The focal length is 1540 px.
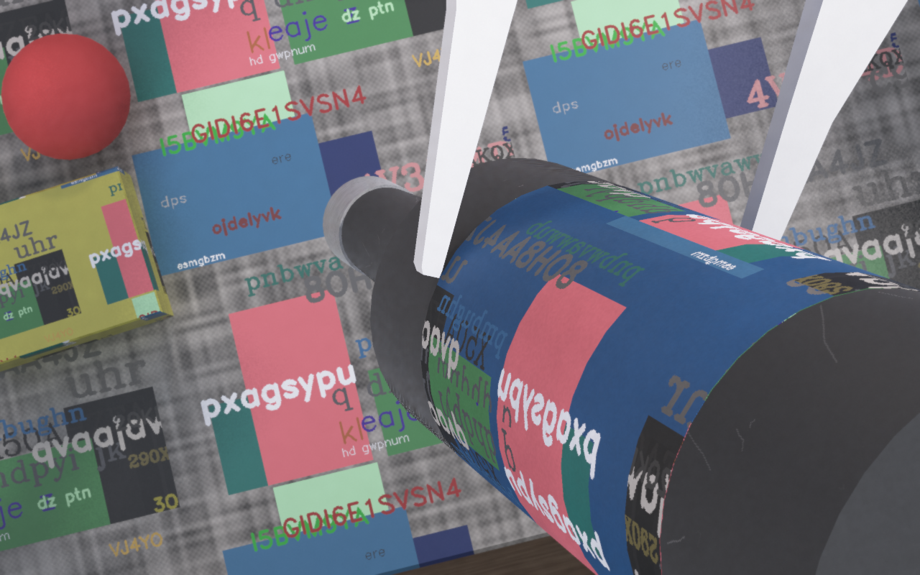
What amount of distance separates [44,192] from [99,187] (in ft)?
0.082

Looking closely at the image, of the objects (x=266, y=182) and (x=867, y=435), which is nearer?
(x=867, y=435)

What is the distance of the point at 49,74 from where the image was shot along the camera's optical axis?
66.9cm

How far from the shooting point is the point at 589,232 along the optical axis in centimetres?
31.3

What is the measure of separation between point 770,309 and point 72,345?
1.657 ft

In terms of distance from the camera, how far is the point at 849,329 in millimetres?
238

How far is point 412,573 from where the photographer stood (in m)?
1.374

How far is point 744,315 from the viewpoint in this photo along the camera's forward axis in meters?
0.255

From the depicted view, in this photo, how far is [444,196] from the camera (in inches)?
13.34

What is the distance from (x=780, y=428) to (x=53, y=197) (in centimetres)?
52.1

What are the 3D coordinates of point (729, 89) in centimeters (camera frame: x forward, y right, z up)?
(72.6, 12.7, 9.4)

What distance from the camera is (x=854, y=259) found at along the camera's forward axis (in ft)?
2.361

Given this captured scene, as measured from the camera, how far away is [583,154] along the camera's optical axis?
723 millimetres

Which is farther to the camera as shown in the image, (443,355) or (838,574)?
(443,355)

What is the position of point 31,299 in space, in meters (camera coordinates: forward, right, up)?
(0.688, -0.192, -0.005)

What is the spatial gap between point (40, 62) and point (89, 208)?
0.222 feet

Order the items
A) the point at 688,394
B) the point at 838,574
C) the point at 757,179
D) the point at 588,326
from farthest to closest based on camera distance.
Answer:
the point at 757,179 → the point at 588,326 → the point at 688,394 → the point at 838,574
